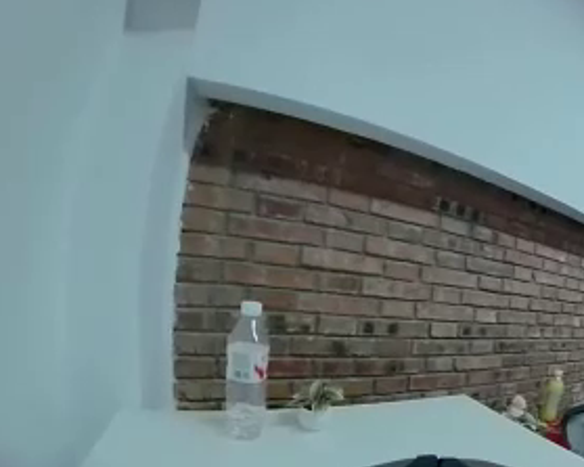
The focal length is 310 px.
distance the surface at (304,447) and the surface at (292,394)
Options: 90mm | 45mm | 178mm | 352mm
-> 352mm
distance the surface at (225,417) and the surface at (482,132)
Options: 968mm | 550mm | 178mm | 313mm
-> 968mm
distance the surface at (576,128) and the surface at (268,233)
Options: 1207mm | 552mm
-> 1207mm
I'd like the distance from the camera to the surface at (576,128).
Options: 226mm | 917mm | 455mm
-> 917mm
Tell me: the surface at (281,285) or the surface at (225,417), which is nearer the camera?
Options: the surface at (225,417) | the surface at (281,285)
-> the surface at (225,417)
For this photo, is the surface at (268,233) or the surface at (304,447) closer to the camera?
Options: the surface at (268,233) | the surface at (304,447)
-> the surface at (304,447)
